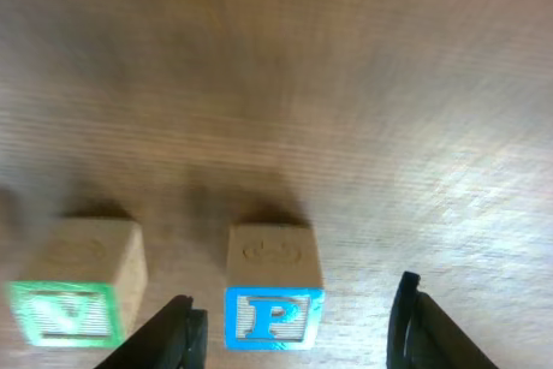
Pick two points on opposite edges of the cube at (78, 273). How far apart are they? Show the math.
Physical span ≈ 4.2 cm
Edges: (78, 219), (78, 346)
Span in the image = 346 − 219 = 127 px
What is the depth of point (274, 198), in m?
0.137
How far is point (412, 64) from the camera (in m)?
0.115
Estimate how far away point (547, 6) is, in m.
0.108
